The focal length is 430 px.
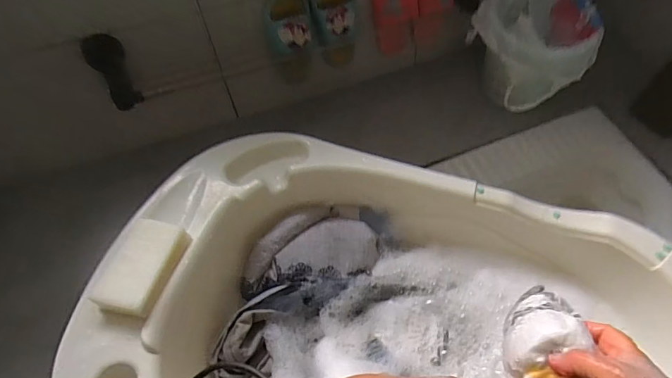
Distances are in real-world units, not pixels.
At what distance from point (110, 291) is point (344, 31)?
2.049ft

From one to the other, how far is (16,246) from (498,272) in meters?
0.99

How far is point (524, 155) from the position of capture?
966mm

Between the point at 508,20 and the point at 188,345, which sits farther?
the point at 508,20

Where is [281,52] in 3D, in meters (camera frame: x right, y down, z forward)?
(-0.104, -0.266, 0.870)

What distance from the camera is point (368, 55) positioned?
97.7 centimetres

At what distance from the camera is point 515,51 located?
853mm

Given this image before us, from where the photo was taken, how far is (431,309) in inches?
26.45

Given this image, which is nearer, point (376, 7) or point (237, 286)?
point (237, 286)

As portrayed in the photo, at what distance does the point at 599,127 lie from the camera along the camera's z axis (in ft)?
3.11

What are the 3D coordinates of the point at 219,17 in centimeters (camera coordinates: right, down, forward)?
(-21.3, -31.8, 84.0)

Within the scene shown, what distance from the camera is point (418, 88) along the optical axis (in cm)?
94.6

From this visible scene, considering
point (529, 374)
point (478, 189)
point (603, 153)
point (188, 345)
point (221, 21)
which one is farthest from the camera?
point (603, 153)

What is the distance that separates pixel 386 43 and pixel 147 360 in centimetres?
76.8

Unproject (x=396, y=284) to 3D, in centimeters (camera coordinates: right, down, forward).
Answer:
(10.0, 15.6, 69.1)

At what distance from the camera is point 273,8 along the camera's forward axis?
31.75 inches

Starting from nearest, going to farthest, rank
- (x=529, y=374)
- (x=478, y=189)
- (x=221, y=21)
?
(x=529, y=374) → (x=478, y=189) → (x=221, y=21)

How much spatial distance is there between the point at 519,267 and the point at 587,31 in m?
0.58

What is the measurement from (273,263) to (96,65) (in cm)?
46.2

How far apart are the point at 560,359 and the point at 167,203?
1.757ft

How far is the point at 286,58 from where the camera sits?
886 mm

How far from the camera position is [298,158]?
0.72 meters

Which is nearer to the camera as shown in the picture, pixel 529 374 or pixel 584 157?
pixel 529 374
